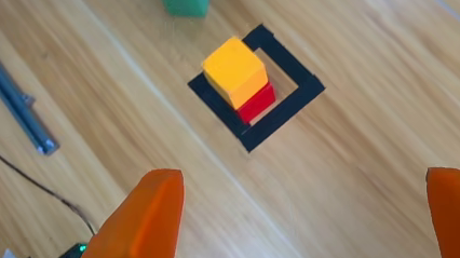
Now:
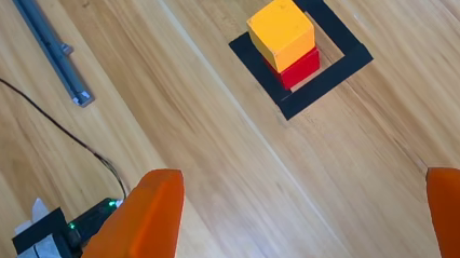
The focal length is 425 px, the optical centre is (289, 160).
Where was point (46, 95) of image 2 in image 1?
[10, 146]
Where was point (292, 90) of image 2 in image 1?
[250, 123]
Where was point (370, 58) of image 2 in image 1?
[323, 88]
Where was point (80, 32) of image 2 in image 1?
[41, 82]
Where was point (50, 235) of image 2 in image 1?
out of view
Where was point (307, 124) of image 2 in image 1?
[267, 155]
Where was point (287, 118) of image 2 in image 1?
[249, 150]
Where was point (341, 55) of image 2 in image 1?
[295, 87]
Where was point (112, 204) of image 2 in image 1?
[83, 249]
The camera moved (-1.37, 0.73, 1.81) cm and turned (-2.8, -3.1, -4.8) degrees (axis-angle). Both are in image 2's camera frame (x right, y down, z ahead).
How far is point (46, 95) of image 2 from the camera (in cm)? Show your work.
Match in image 1: (10, 146)
Lens distortion: small
Corrected for the turn = (10, 146) rotated by (2.8, 3.1, 4.8) degrees = (44, 104)
Parallax in y = 104 - 95 = 9 px, too small to triangulate
Estimated depth ~ 43.4 cm
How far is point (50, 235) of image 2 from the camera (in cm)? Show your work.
Match in image 1: out of view, so can't triangulate
Estimated depth ~ 38.4 cm
